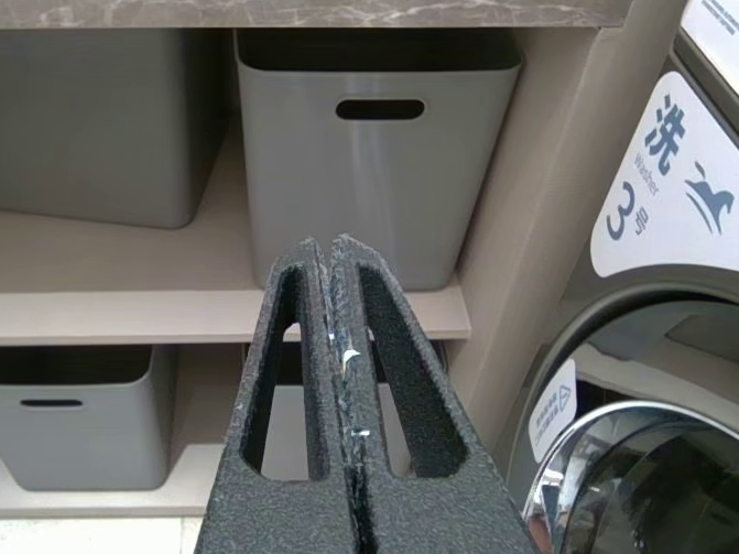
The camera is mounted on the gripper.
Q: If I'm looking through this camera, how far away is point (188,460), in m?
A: Roughly 1.121 m.
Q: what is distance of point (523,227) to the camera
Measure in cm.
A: Roughly 67.8 cm.
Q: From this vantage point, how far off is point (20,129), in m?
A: Roughly 0.770 m.
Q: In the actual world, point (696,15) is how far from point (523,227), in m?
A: Roughly 0.279 m.
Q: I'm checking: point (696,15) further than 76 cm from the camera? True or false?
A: False.
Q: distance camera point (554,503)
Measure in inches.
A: Roughly 24.7 in.
